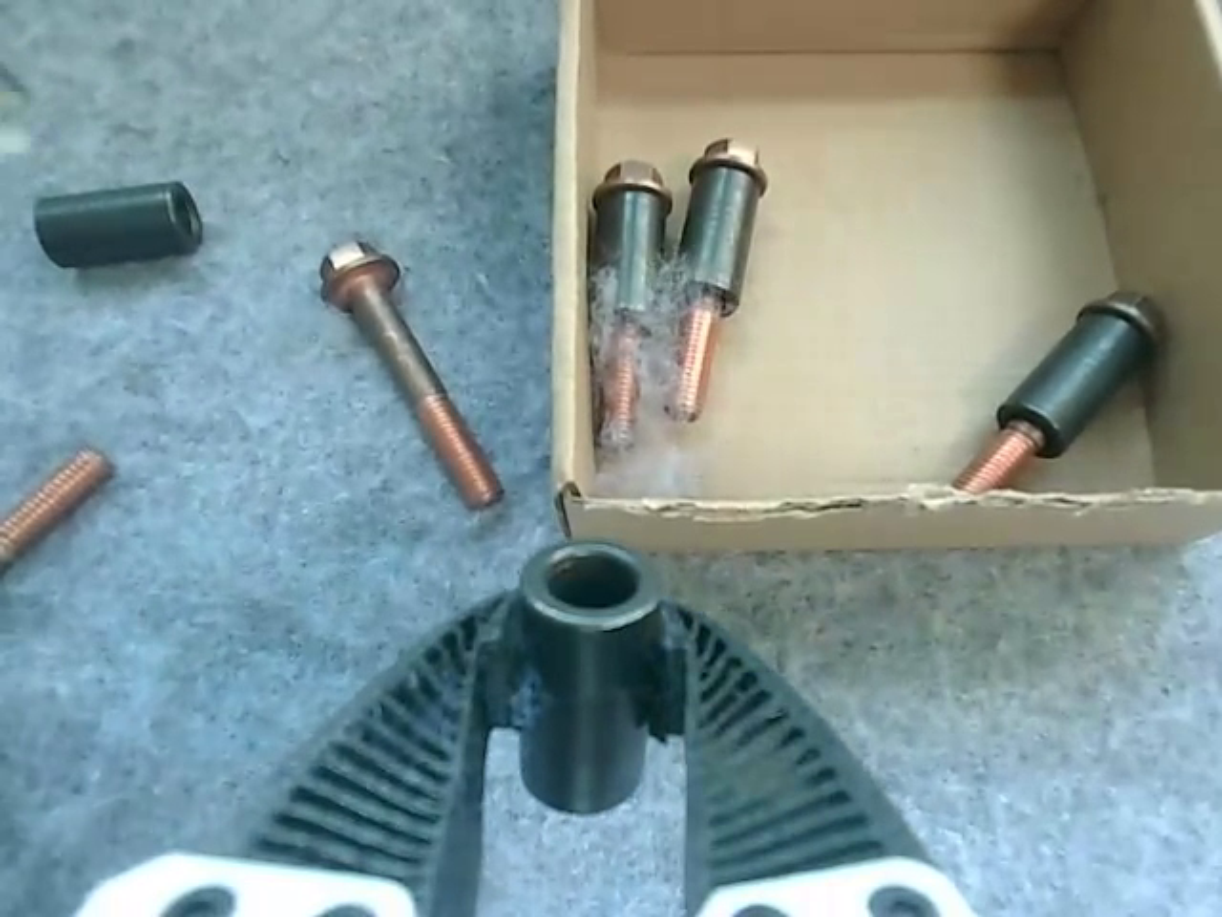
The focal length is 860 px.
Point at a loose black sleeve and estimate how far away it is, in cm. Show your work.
Position in the image: (121, 224)
Endpoints: (114, 190), (122, 262)
Apparent size = sqrt((122 - 114)**2 + (262 - 190)**2) = 72 px
Actual size ~ 1.8 cm
Distance from the camera = focal length * actual size / apparent size = 860 * 1.8 / 72 = 21.5 cm
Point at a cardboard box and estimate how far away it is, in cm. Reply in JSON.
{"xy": [821, 505], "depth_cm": 16.0}
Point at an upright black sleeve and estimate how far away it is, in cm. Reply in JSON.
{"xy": [589, 677], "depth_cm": 11.2}
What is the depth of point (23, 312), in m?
0.22
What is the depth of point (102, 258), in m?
0.22
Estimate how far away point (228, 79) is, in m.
0.25
